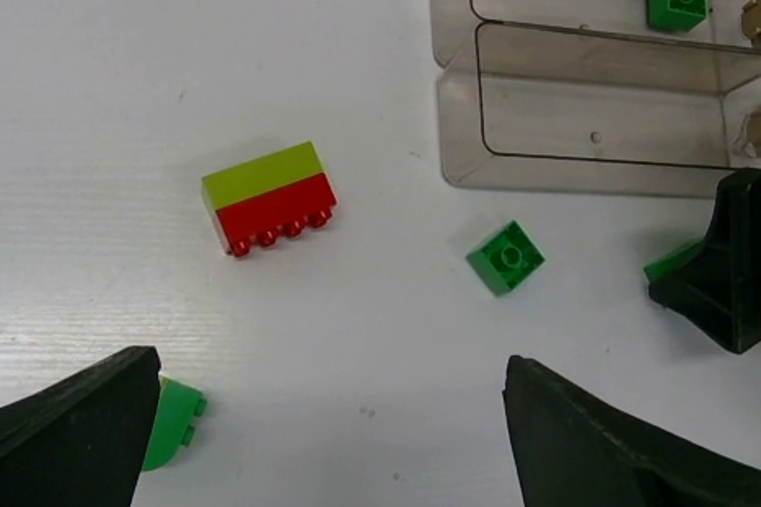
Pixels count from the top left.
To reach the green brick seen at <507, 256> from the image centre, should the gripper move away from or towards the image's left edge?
away from
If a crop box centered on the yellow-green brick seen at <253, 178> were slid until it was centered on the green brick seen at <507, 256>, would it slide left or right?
right
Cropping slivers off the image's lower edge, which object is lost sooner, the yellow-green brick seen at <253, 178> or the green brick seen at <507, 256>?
the green brick
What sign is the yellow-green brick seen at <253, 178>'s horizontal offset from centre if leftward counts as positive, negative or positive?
positive
